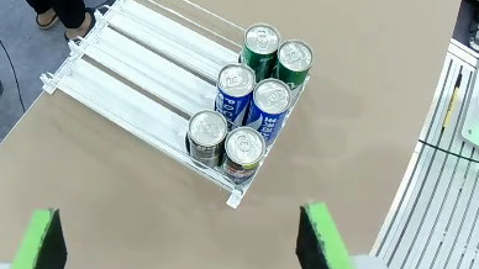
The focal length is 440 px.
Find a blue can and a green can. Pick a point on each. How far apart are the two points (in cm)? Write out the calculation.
Blue can: at (269, 106), depth: about 56.8 cm
Green can: at (261, 41), depth: about 61.5 cm
Gap in the image plane: about 8.8 cm
Depth gap = 61.5 - 56.8 = 4.7 cm
Total distance = sqrt(gap in the image plane^2 + depth gap^2) = sqrt(8.8^2 + 4.7^2) = 10.0 cm
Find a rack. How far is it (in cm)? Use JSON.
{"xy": [146, 67], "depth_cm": 75.4}
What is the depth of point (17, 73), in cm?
179.7
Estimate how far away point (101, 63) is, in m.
0.765
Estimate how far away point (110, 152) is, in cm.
69.3
